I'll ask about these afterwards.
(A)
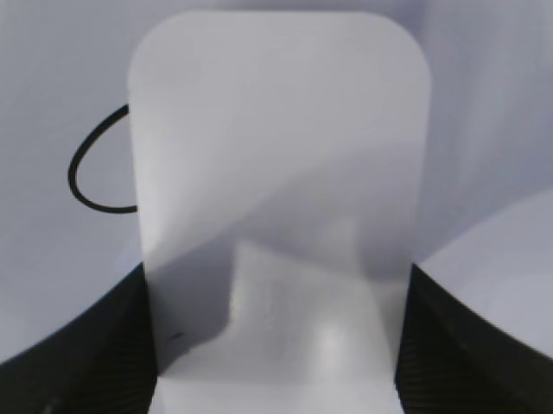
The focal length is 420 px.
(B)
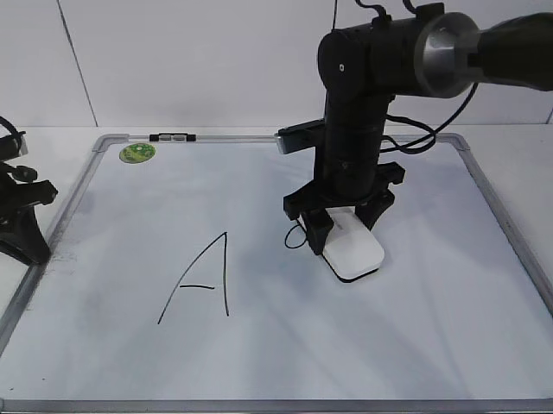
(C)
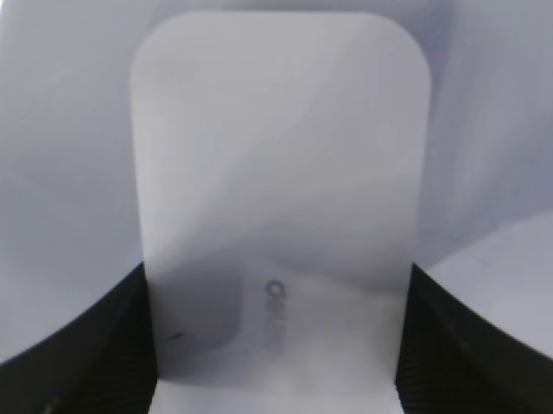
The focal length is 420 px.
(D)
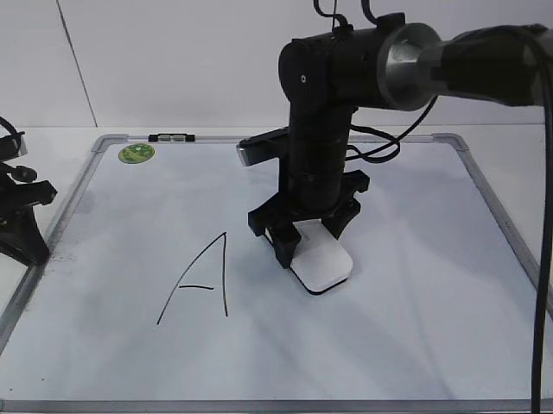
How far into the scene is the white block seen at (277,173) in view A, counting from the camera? around 3.5 inches
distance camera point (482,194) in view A around 5.4 inches
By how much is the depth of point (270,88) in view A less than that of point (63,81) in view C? 1.6 inches
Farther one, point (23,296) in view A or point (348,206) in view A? point (23,296) in view A
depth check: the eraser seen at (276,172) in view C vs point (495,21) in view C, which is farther point (495,21) in view C
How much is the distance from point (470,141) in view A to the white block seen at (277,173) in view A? around 2.9 inches
